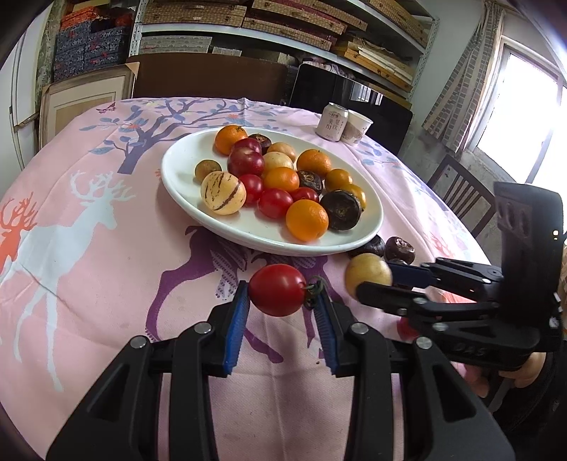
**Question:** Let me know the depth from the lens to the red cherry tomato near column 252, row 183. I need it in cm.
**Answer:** approx. 20.3 centimetres

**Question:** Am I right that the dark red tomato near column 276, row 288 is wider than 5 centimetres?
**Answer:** no

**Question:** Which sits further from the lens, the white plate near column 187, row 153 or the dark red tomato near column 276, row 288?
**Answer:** the white plate

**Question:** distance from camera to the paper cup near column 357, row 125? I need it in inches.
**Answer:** approx. 18.7 inches

